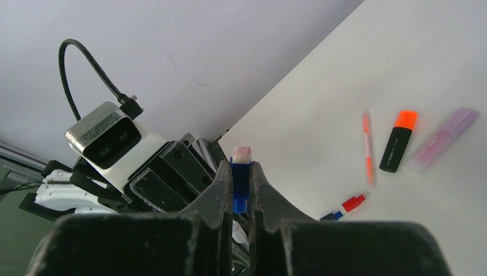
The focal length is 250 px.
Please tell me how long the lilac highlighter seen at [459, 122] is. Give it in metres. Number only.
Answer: 0.115
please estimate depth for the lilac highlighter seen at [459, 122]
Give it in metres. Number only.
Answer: 0.344
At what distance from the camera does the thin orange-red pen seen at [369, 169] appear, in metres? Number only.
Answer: 0.396
